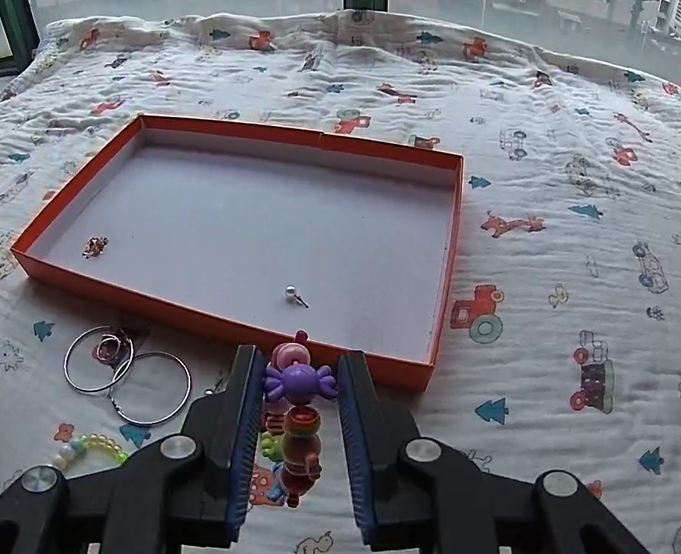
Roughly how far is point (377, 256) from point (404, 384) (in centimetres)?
10.1

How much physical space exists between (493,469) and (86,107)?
1.782 ft

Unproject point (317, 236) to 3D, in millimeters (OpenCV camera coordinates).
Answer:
(-16, -28, 323)

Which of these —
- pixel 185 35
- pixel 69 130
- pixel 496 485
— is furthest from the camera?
pixel 185 35

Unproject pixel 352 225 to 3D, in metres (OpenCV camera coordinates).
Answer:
(0.008, -0.037, 0.329)

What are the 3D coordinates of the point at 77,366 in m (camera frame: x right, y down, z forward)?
(-0.161, 0.059, 0.248)

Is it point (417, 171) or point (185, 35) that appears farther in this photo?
point (185, 35)

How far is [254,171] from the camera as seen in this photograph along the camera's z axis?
374 millimetres

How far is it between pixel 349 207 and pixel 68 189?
230mm

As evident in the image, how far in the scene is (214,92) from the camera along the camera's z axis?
1.528ft

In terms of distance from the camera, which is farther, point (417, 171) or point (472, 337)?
point (417, 171)

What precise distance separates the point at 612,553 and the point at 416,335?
0.715ft

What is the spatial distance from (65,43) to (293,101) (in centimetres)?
42.4

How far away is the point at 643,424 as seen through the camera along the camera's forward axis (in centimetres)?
22.1

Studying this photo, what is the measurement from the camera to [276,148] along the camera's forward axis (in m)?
0.38

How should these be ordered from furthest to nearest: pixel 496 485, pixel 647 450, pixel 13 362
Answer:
pixel 13 362 → pixel 647 450 → pixel 496 485

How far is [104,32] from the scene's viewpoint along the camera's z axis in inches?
21.48

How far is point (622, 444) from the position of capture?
0.21 meters

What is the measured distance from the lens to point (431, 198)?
1.146 feet

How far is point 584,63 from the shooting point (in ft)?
1.60

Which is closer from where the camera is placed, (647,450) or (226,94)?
(647,450)

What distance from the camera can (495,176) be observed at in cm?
37.1

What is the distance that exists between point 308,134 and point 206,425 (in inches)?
12.52
